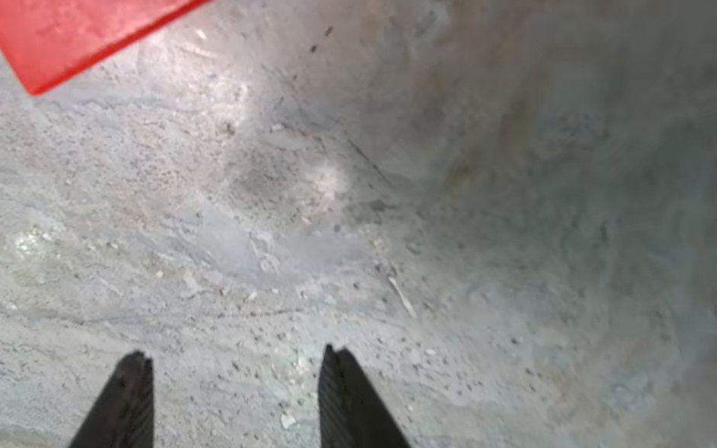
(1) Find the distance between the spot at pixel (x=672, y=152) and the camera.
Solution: about 10.7 cm
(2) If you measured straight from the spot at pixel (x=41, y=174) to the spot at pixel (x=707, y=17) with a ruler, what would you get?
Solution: about 13.2 cm
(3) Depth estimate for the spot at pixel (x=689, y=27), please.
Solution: about 9.6 cm
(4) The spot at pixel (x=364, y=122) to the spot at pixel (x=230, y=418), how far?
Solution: about 9.0 cm
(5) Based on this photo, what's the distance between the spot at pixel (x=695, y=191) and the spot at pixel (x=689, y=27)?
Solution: about 2.9 cm
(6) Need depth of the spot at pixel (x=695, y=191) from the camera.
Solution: about 11.1 cm
